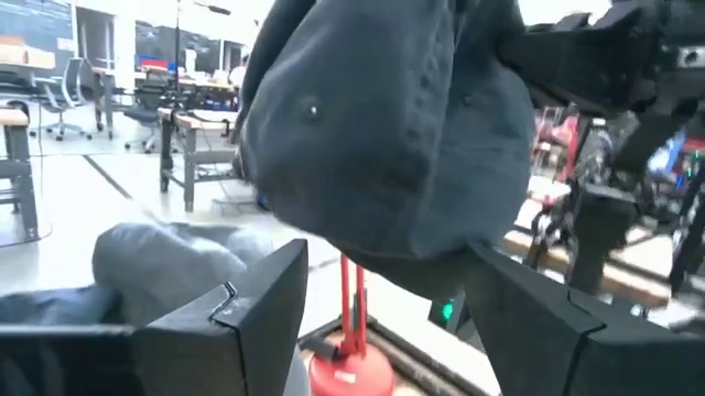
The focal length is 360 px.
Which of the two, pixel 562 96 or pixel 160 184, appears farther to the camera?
pixel 160 184

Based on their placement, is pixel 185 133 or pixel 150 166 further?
pixel 150 166

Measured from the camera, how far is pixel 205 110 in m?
3.528

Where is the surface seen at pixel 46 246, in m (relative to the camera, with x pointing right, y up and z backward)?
(-2.066, -0.310, -2.365)

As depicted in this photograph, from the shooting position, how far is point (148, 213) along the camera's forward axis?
310.8cm

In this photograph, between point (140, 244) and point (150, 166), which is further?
point (150, 166)

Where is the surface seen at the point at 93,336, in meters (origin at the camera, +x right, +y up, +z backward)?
(-0.025, -0.013, -0.034)

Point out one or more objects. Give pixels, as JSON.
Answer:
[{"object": "held hat", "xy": [386, 133]}]

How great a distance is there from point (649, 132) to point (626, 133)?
2.1cm

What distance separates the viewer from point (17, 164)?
2245 mm

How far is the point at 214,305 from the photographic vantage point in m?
0.066

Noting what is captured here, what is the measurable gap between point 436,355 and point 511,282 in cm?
68.8

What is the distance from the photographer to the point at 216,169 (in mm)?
3605

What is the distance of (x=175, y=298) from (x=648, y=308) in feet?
5.005

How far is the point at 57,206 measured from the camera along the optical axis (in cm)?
292.2

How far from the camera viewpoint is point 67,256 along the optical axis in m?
2.306

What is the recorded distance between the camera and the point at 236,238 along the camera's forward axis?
37.8 cm

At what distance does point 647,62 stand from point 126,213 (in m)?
3.542
